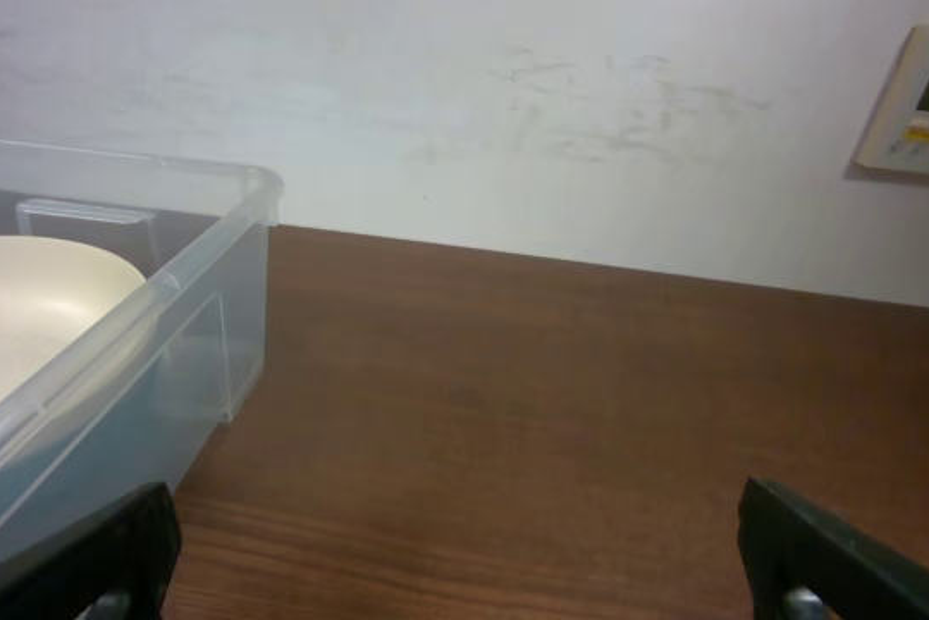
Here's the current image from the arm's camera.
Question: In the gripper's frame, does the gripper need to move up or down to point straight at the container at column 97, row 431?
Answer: Down.

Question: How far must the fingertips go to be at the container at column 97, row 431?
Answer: 171 mm.

